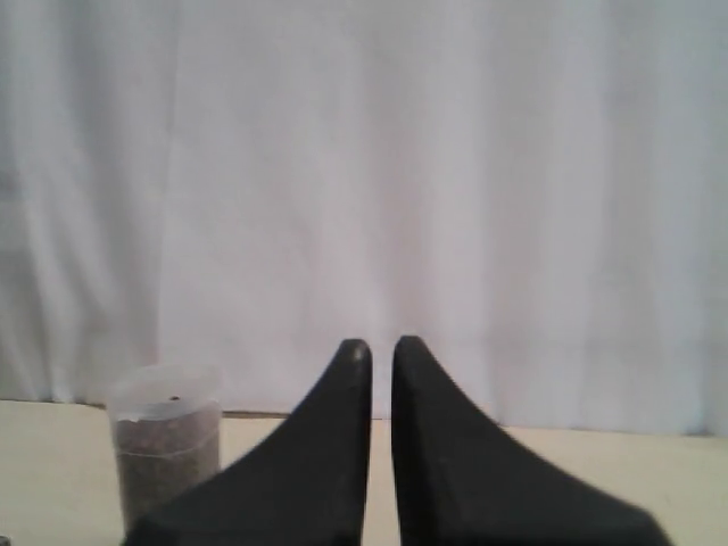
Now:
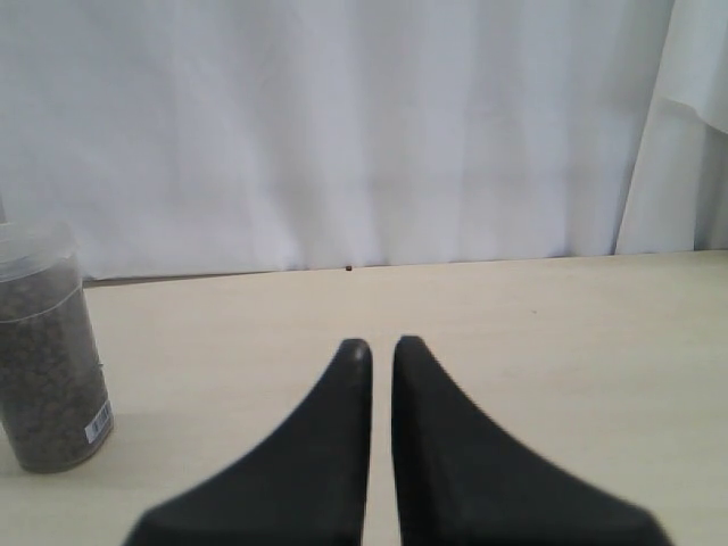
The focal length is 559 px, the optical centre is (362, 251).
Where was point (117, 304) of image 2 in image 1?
[237, 438]
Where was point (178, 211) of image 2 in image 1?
[301, 351]
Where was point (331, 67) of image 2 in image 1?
[454, 231]
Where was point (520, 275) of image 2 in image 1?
[649, 454]
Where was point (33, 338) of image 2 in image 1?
[175, 474]
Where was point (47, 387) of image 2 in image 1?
hidden
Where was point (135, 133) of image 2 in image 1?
[275, 280]
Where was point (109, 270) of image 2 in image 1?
[234, 402]
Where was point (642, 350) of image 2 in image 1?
out of view
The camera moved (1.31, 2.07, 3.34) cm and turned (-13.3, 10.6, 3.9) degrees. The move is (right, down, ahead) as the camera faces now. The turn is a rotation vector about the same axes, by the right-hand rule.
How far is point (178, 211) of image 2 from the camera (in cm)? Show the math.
Same point in image 1: (301, 351)
Lens distortion: small
With the camera's turn undone = (301, 351) rotated by (13.3, -10.6, -3.9) degrees = (197, 229)
Shift in x = 197 − 178 = 19 px
Pixels from centre = 197 − 362 = -165 px
Depth = (focal length × move right − pixels from centre × move ahead) / shift = (559 × 1.31 − (-165) × 3.34) / 19 = (732.29 − (-551.1)) / 19 = 1283.39 / 19 = 67.5 cm
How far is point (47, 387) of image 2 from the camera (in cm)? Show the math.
Same point in image 1: hidden, so can't triangulate
Estimated depth ≈ 38.9 cm
